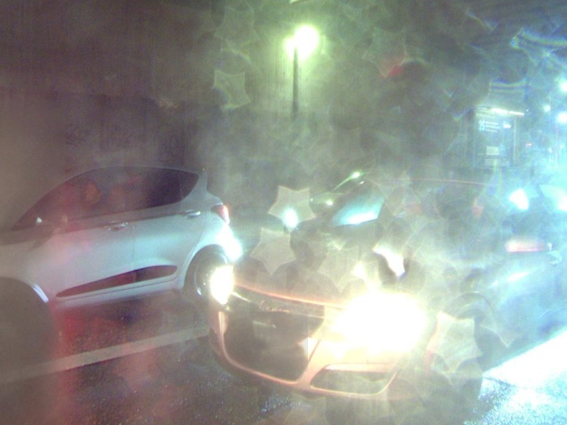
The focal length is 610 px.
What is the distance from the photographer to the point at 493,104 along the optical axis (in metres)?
24.0

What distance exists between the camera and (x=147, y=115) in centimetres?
1301

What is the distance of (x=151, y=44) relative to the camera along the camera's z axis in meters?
13.0

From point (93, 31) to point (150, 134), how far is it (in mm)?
2451

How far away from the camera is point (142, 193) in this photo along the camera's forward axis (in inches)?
230

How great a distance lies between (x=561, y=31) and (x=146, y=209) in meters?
17.1

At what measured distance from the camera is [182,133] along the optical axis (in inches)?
543

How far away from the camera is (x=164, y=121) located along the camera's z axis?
44.0 ft

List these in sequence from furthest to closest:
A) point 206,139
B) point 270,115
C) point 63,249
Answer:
1. point 270,115
2. point 206,139
3. point 63,249

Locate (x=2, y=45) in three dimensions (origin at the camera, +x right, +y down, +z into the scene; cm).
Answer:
(-512, -293, 1058)

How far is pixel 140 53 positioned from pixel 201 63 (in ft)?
5.57

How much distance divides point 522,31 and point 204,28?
10270 mm

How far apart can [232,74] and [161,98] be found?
2257mm

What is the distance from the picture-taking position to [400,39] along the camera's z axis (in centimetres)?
2109

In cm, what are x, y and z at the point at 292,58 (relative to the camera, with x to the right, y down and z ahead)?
(24, -397, 1634)

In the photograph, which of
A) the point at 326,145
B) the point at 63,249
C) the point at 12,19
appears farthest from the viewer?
the point at 326,145

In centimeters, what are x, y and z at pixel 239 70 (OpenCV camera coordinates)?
(-109, -338, 1498)

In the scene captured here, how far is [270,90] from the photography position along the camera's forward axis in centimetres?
1584

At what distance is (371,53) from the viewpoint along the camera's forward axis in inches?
749

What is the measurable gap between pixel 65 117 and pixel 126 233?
6.88 meters

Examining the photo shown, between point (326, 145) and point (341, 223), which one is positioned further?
point (326, 145)

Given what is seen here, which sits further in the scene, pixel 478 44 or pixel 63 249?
pixel 478 44

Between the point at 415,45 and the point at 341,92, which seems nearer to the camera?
the point at 341,92
